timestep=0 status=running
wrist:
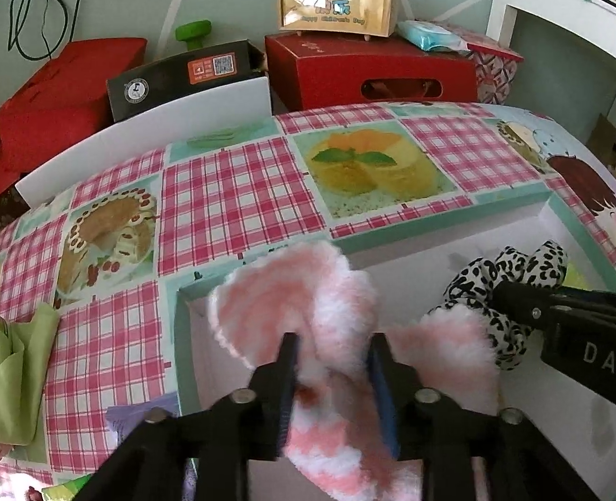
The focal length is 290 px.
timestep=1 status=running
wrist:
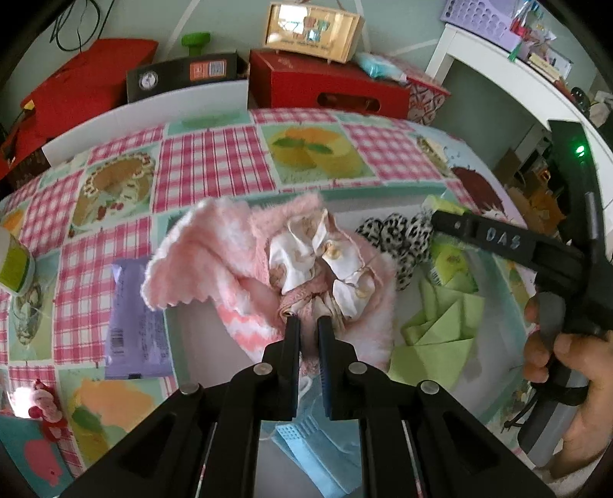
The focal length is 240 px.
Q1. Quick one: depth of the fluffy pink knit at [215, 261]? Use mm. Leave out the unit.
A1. 115

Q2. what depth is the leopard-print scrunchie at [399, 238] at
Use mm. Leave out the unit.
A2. 177

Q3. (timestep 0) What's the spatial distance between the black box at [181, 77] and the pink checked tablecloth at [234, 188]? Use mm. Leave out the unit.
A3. 187

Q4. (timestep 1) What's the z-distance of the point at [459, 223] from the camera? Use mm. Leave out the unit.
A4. 141

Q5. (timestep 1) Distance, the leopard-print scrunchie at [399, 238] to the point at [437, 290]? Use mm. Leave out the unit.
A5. 57

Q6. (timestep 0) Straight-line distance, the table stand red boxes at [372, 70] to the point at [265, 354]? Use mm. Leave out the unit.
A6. 408

